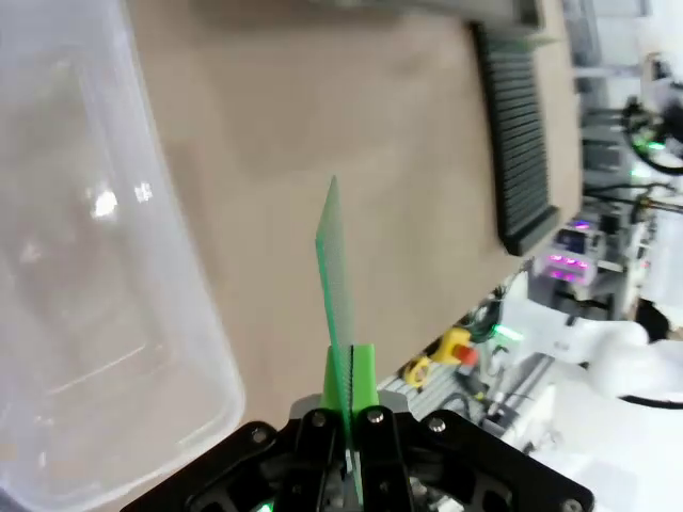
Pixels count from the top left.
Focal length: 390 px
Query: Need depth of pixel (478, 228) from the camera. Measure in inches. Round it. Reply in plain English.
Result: Along the camera's viewing axis, pixel (478, 228) is 23 inches out.
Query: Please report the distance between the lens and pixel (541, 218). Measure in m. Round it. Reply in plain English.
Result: Pixel (541, 218) sits 0.66 meters from the camera.
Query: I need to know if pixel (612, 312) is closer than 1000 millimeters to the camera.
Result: No
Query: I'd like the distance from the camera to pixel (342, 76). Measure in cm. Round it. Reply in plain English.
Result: The depth of pixel (342, 76) is 37 centimeters.
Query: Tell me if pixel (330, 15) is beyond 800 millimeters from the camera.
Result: No
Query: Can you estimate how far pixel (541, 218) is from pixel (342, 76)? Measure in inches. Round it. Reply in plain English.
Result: distance from pixel (342, 76) to pixel (541, 218) is roughly 19 inches
